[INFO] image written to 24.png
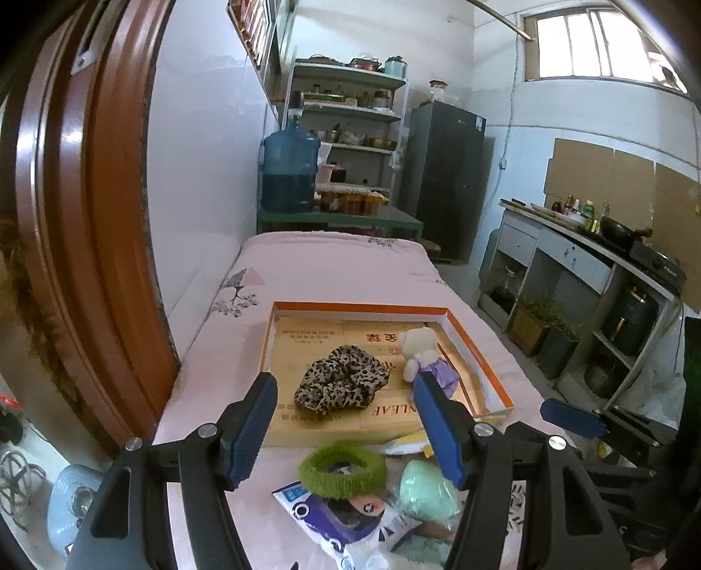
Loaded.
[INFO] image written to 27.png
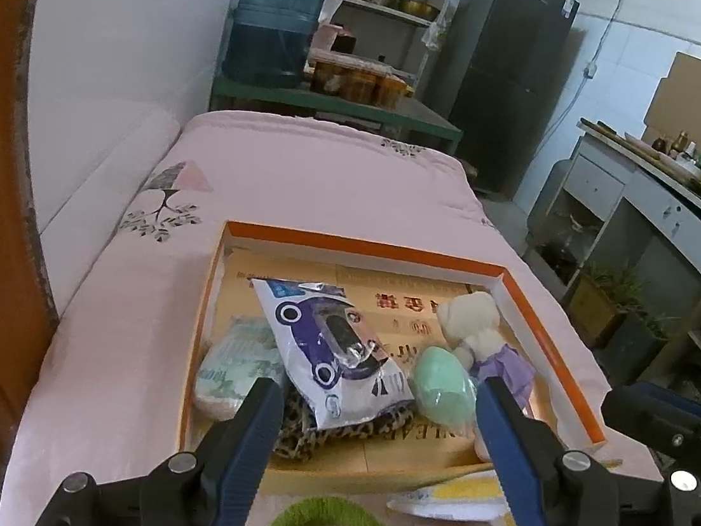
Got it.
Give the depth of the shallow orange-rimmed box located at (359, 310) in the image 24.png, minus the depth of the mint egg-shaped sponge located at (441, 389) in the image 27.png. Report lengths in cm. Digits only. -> 19.3
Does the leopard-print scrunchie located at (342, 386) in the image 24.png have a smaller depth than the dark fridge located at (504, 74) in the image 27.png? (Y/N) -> Y
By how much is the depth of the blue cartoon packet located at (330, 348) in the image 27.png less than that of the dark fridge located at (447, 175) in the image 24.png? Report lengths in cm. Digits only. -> 182.4
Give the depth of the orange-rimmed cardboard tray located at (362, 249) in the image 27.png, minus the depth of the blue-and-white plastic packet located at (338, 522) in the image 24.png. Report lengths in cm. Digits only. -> 22.1
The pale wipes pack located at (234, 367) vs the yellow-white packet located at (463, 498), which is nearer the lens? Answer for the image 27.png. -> yellow-white packet
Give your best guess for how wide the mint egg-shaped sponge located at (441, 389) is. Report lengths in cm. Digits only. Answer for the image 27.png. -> 3.8
